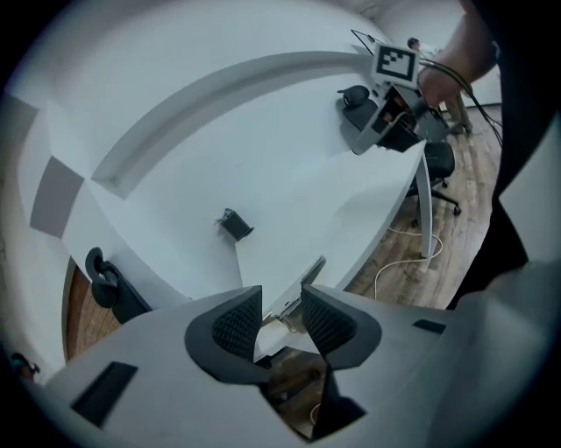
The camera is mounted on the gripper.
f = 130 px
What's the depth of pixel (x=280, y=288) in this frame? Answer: About 10.6 inches
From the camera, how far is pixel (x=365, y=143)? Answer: About 7.5 inches
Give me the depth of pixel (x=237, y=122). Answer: About 26.9 inches
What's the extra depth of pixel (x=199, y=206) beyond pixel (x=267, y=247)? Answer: About 9.0 inches
